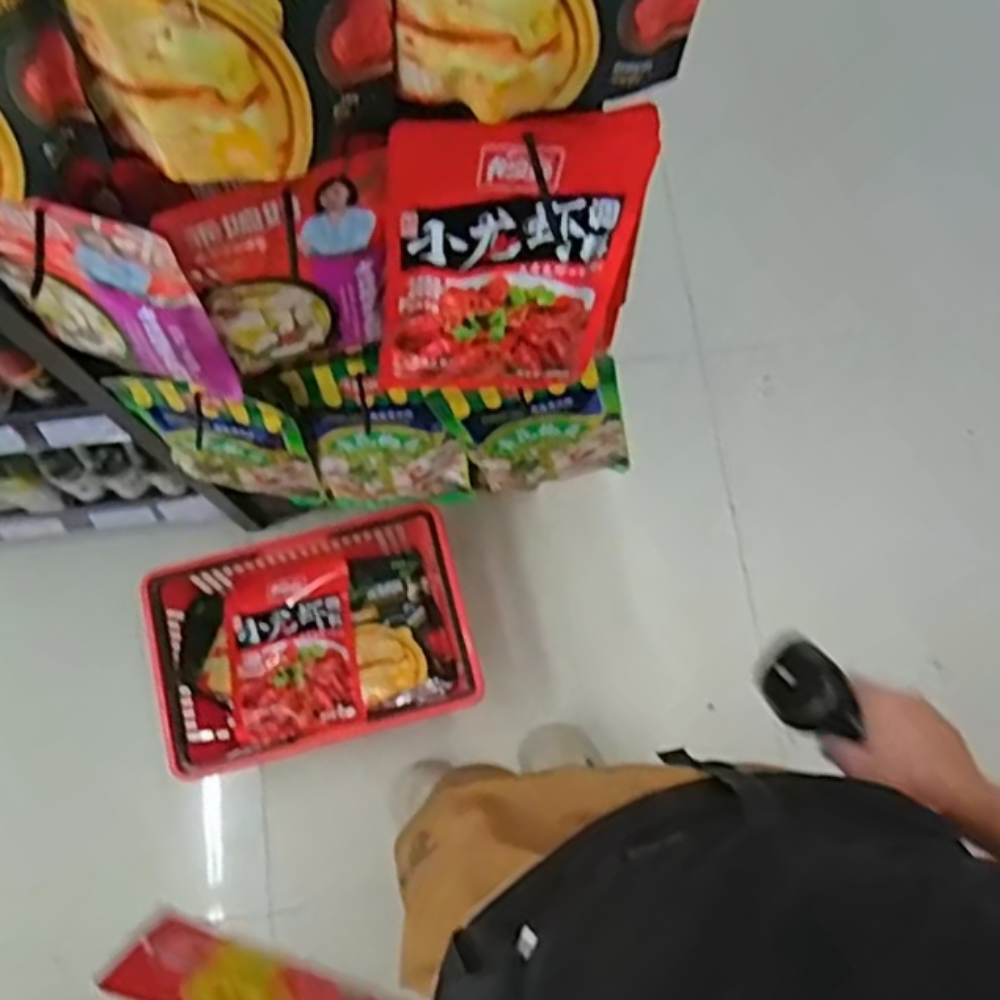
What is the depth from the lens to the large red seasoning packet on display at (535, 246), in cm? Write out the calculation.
Edges: (519, 120), (519, 390)
Actual size parallel to the image plane ≈ 20.2 cm
Size in pixels = 390 - 120 = 270 px
Focal length ≈ 890 px
Depth = focal length × actual size / size in pixels = 890 × 20.2 / 270 = 66.6 cm
